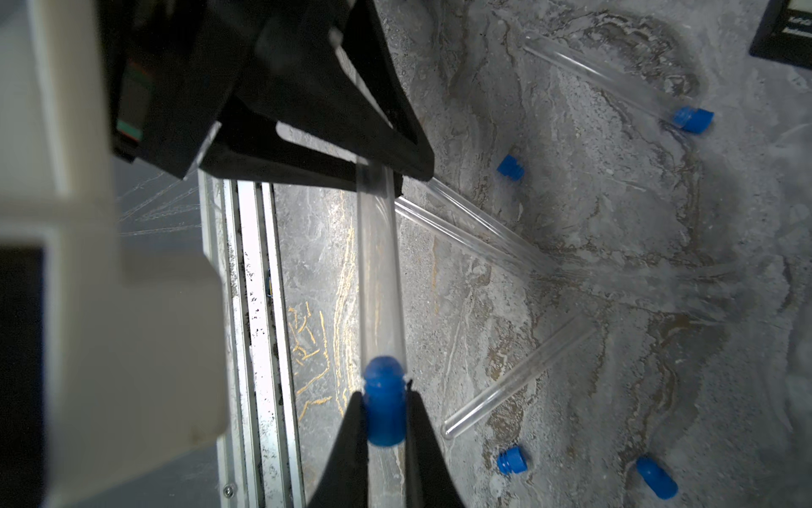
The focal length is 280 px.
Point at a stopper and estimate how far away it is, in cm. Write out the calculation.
Pixel: (386, 417)
Endpoints: (364, 401), (406, 401)
Apparent span = 406 − 364 = 42 px
Real span ≈ 1.3 cm
Depth = focal length × real span ÷ apparent span = 280 × 1.3 ÷ 42 = 8.7 cm
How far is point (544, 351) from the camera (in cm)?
23.9
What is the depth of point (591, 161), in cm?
24.6
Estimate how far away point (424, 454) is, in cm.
6.7
